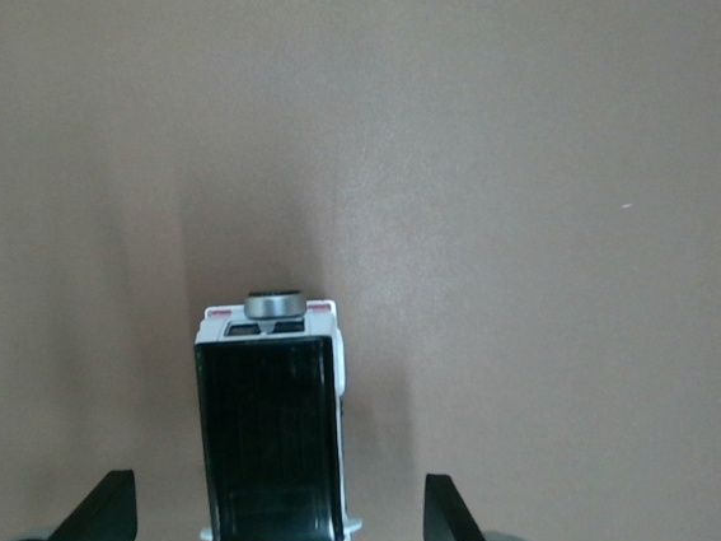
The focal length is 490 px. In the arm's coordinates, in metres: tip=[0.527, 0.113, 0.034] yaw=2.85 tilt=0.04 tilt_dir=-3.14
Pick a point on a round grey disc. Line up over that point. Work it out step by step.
Round grey disc: pixel (281, 304)
Where the gripper would land: (284, 486)
Gap right in the picture ≈ -0.001 m
Gap up in the picture ≈ 0.061 m
Picture right, in the arm's axes = (cos(yaw), sin(yaw)) = (cos(2.85), sin(2.85)) = (-0.958, 0.287)
Picture up, in the arm's axes = (-sin(yaw), cos(yaw)) = (-0.287, -0.958)
Move = gap right · picture right + gap up · picture up = -0.001 · (-0.958, 0.287) + 0.061 · (-0.287, -0.958) = (-0.017, -0.059) m
Goal = tip + move = (0.527, 0.113) + (-0.017, -0.059) = (0.510, 0.054) m
Distance to move = √((-0.017)² + (-0.059)²) = 0.061 m
Lined up before moving (within 0.02 m)? 0.061 ≥ 0.02, so no
